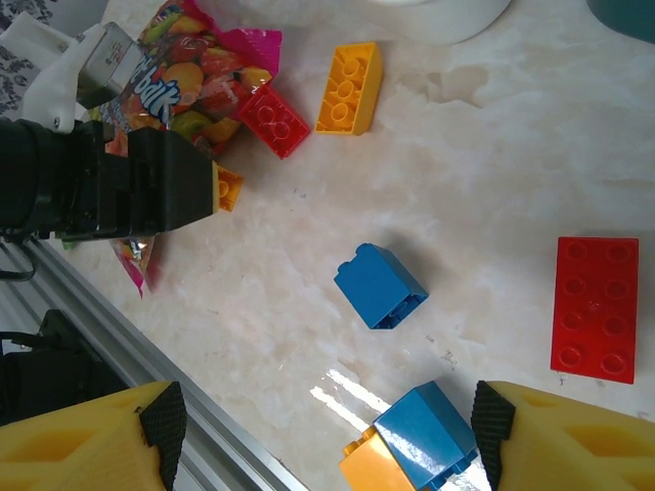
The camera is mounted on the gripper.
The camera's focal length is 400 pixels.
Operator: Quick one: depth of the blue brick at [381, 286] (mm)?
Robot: Roughly 223 mm from the viewpoint.
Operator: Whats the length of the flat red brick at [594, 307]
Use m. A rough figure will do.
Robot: Maybe 0.06 m.
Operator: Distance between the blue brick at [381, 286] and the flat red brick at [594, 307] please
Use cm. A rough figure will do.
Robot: 10 cm
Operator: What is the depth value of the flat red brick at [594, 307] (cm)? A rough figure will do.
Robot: Roughly 18 cm from the viewpoint.
